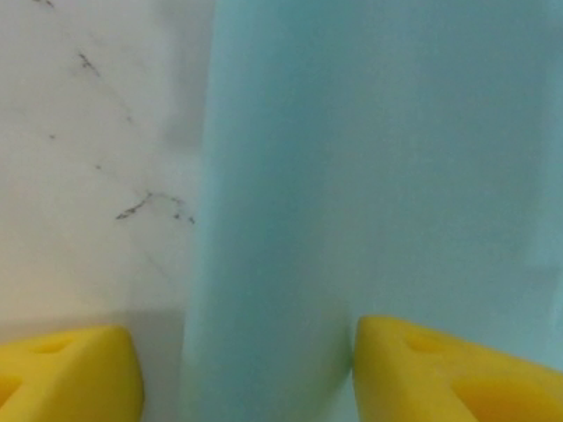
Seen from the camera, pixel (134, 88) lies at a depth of 7.8 cm.
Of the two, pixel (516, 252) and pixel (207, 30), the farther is pixel (516, 252).
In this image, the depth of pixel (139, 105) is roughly 7.9 cm.
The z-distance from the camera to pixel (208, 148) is 8.5 cm.
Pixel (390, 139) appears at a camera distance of 9.7 cm.
